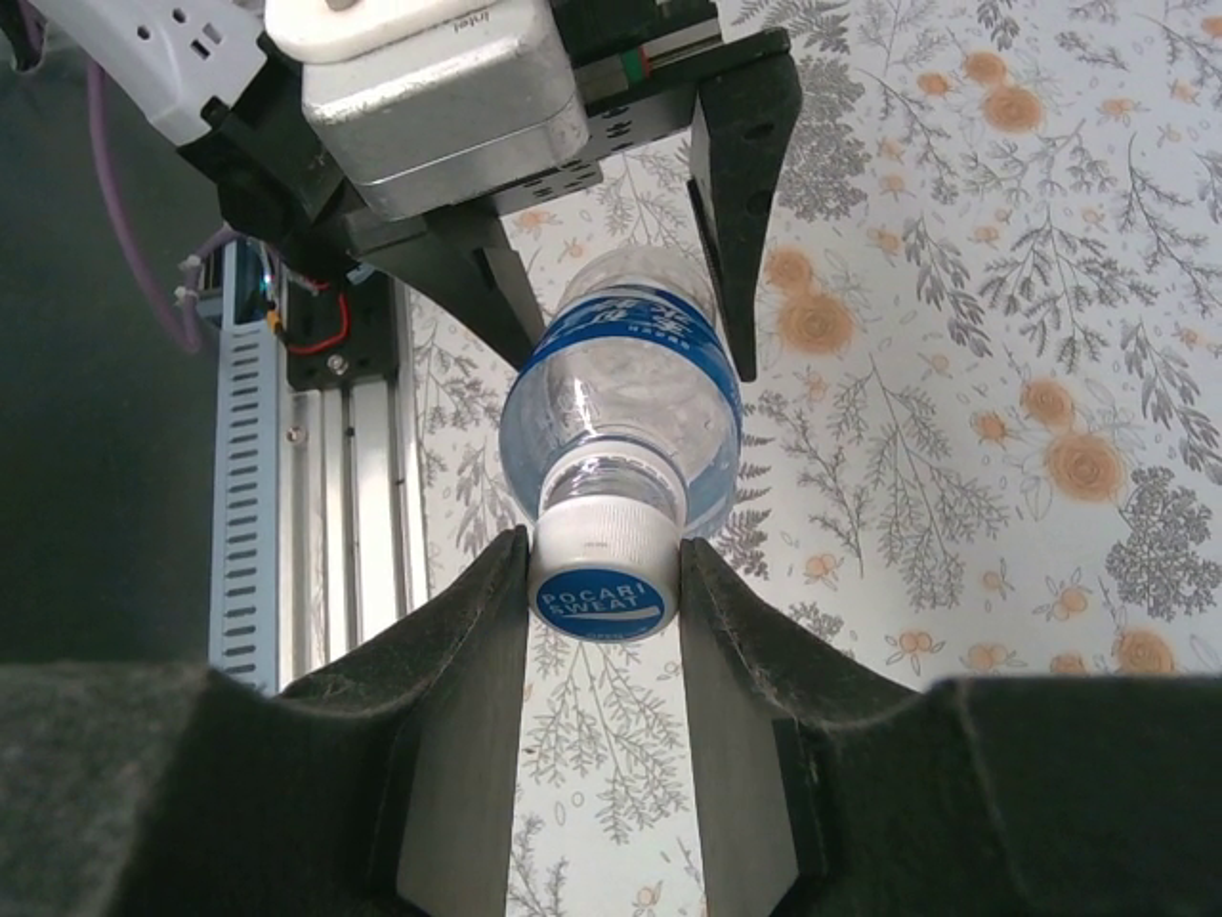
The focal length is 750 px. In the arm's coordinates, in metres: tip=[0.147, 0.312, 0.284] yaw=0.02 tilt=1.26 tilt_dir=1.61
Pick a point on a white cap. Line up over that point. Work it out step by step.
White cap: at (606, 575)
Spot straight below the gripper: (605, 552)
Error right in the image ≈ 0.001 m
Error up in the image ≈ -0.007 m
Image right, in the arm's axes = (cos(yaw), sin(yaw)) = (cos(0.02), sin(0.02)) = (1.000, 0.020)
Image up, in the arm's axes = (-sin(yaw), cos(yaw)) = (-0.020, 1.000)
Move = error right × image right + error up × image up = 0.001 × (1.000, 0.020) + (-0.007) × (-0.020, 1.000) = (0.001, -0.007) m
Goal = tip + move = (0.147, 0.312) + (0.001, -0.007) = (0.148, 0.305) m
Distance to move = √(0.001² + (-0.007)²) = 0.007 m
Lined up before the move (within 0.02 m)? 0.007 < 0.02, so yes
